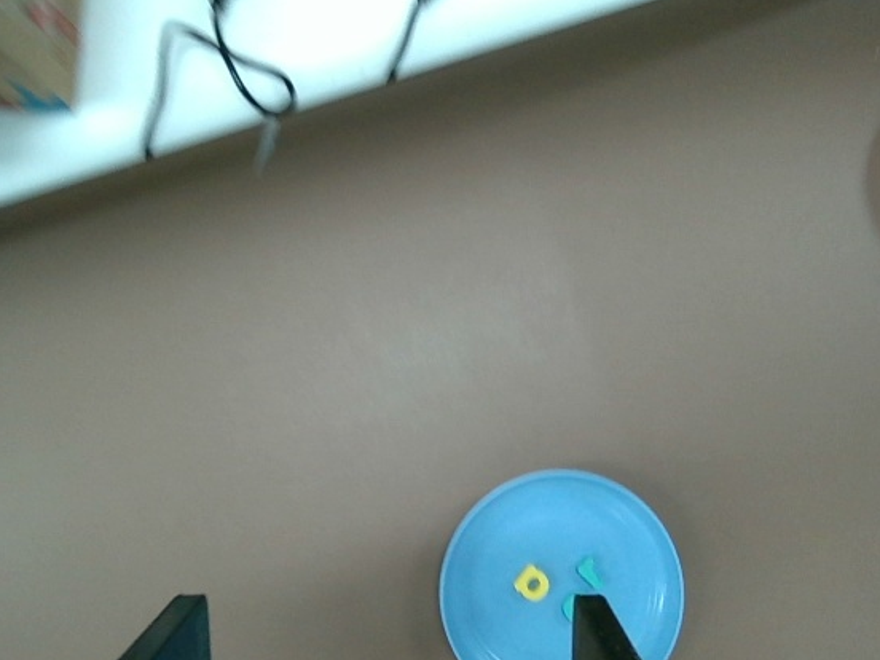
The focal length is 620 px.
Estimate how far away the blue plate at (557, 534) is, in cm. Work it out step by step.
Actual size ~ 19.8 cm
Edges: (456, 657), (660, 523)
Apparent size = sqrt((660 - 456)**2 + (657 - 523)**2) = 244 px
Distance = focal length * actual size / apparent size = 620 * 19.8 / 244 = 50.3 cm
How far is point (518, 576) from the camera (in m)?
0.52
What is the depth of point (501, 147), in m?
0.55
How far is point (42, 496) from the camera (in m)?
0.53
